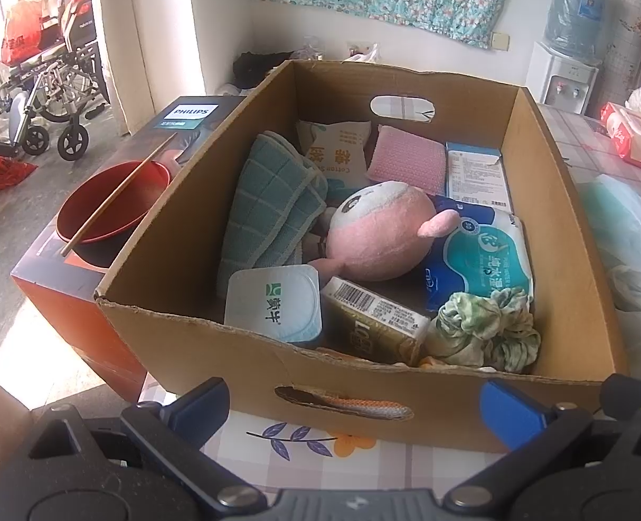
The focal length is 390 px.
### Can you tell how far the spot at pixel column 595, row 272 is from the camera?
[A] 5.5 centimetres
[B] 19.5 centimetres
[C] 10.4 centimetres
[D] 36.4 centimetres
B

### distance camera the spot at pixel column 257, row 205
[A] 7.1 centimetres
[B] 15.3 centimetres
[C] 33.2 centimetres
[D] 3.3 centimetres
C

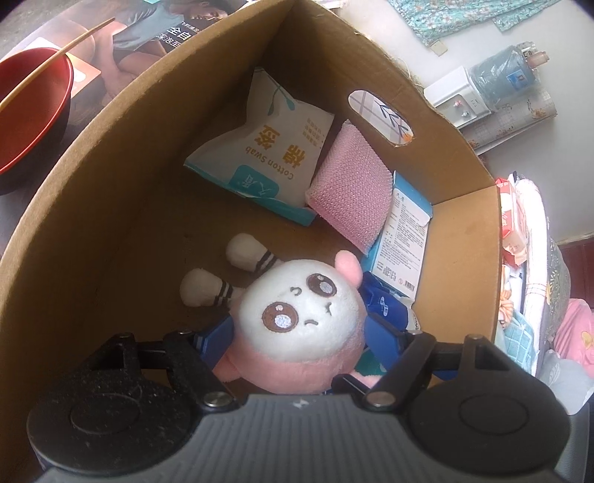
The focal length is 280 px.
### Can you tell how far the spot at pixel column 522, row 151 is from the camera?
[A] 318.0 centimetres
[B] 147.3 centimetres
B

### distance camera the spot at pixel column 427, row 93
[A] 71.0 centimetres
[B] 144.1 centimetres
B

